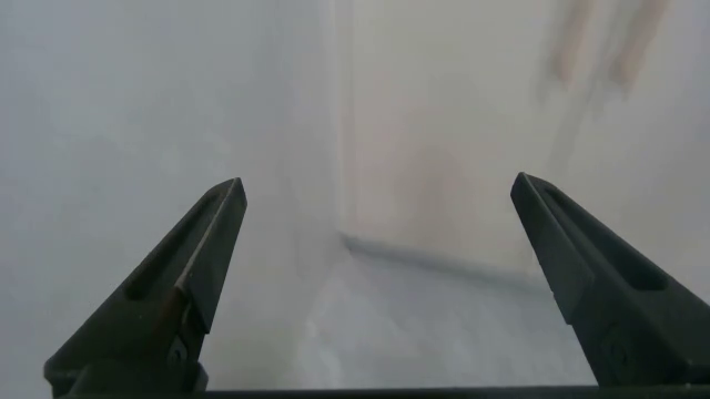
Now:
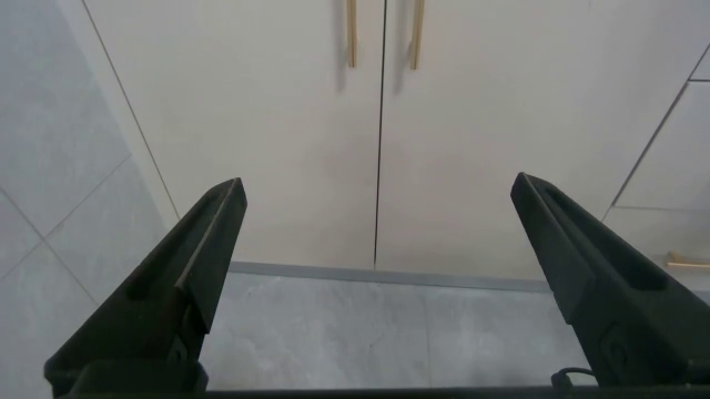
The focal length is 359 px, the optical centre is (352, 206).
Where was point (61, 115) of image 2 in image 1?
[309, 106]
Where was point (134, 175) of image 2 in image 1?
[331, 161]
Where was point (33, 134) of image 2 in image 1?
[296, 117]
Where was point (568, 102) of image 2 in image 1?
out of view
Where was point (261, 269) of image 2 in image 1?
[399, 262]
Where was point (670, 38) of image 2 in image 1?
out of view
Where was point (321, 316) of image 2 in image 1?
[453, 312]
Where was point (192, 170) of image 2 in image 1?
[379, 162]
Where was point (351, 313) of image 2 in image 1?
[482, 315]
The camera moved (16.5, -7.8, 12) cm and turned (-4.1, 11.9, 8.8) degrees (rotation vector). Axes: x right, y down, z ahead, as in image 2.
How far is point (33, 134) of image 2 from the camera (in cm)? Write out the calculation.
Same point in image 1: (296, 117)
Lens distortion: too large to triangulate
Depth by eye ≈ 45.4 cm
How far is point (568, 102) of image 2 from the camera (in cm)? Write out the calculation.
Same point in image 1: out of view, so can't triangulate
Depth by eye ≈ 48.3 cm
